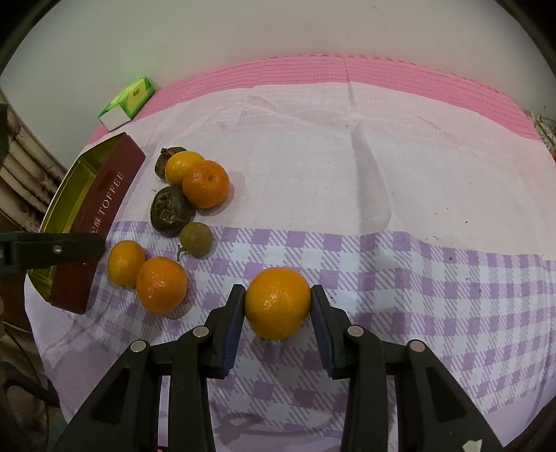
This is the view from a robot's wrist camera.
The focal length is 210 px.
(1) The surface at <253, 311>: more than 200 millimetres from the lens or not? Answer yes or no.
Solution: No
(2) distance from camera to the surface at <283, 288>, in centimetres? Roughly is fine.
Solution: Roughly 10 centimetres
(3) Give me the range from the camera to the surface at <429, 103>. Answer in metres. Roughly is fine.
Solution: Roughly 0.19 metres
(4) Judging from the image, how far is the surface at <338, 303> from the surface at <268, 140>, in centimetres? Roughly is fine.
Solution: Roughly 16 centimetres
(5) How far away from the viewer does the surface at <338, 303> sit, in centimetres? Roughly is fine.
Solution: Roughly 12 centimetres
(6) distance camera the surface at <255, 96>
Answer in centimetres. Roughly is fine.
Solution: Roughly 25 centimetres
